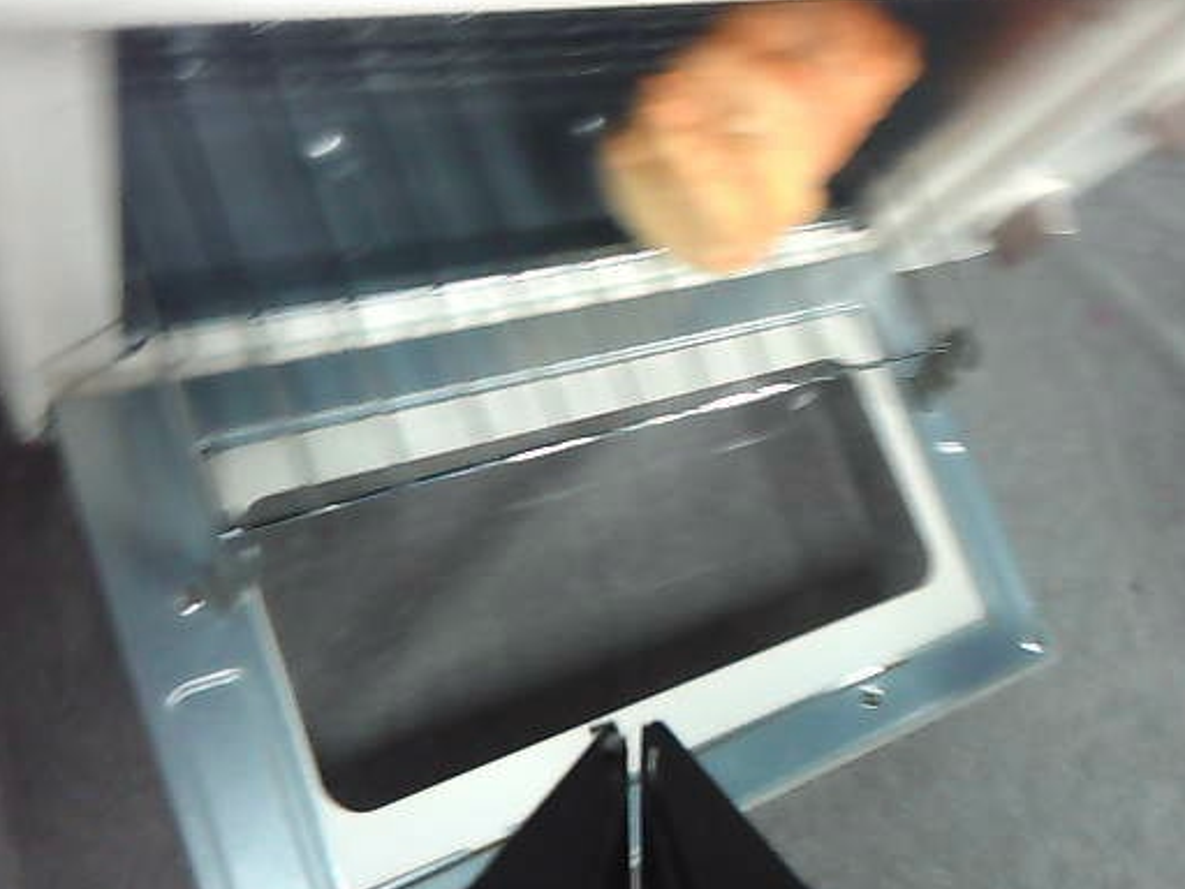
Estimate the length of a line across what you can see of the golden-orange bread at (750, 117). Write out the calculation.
Real size ≈ 5.7 cm
Edge pixels: (673, 62), (831, 175)
Apparent size = √((831 - 673)² + (175 - 62)²) = 194 px
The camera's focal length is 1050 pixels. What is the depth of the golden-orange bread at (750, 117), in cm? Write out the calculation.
Depth = focal length × real size / apparent size = 1050 × 5.7 / 194 = 30.9 cm
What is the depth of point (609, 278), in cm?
35.7
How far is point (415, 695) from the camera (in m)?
0.324
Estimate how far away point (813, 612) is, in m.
0.392
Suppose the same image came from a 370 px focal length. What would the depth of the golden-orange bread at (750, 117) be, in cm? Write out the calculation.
Depth = focal length × real size / apparent size = 370 × 5.7 / 194 = 10.9 cm
